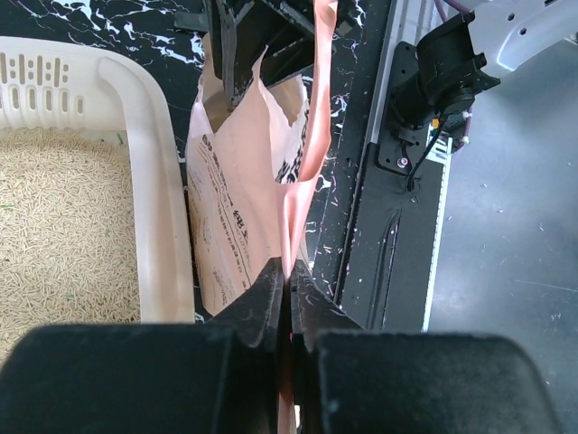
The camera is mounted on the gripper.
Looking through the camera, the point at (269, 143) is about 16 cm away.
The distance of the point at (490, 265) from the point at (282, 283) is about 49 cm.
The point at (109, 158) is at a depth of 38 cm.
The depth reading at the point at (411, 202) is 48 cm.
